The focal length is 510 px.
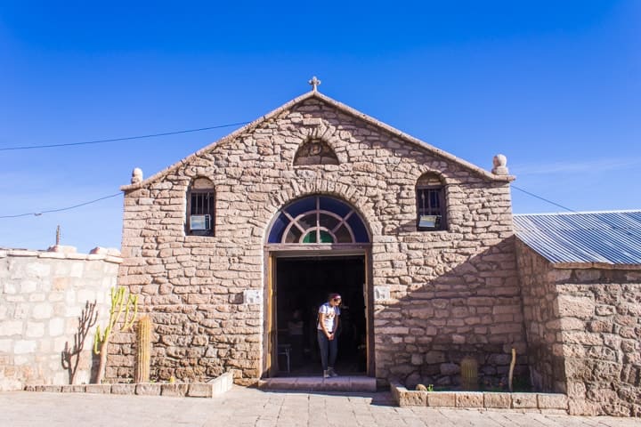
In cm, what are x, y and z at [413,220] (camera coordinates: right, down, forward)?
(174, 12, 948)

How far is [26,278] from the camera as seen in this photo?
8.18 meters

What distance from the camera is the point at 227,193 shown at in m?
9.83

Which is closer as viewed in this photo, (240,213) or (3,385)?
(3,385)

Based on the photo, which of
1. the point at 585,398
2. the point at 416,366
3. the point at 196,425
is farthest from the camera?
the point at 416,366

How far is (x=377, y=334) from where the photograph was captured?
9086 millimetres

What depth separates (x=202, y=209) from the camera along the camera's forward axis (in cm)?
995

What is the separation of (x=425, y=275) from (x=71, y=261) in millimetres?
6229

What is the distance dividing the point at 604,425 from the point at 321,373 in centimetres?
522

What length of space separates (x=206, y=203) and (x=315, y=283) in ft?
19.9

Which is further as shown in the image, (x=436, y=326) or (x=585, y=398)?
(x=436, y=326)

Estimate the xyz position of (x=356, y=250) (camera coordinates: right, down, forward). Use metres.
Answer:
(0.68, 0.70, 9.55)

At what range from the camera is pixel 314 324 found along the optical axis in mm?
14195

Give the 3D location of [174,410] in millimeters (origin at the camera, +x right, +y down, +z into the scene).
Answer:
(-1910, 2572, 6617)

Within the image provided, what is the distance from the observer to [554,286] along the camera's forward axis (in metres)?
7.62

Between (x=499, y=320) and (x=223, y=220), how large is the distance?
5.36 metres

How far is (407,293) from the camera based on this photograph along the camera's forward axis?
361 inches

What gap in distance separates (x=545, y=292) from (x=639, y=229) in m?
3.26

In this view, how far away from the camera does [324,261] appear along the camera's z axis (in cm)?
1499

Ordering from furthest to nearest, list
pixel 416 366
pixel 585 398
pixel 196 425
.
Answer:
1. pixel 416 366
2. pixel 585 398
3. pixel 196 425

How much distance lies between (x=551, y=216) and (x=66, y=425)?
987 cm

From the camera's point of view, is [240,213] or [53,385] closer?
[53,385]

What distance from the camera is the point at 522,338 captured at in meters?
8.91
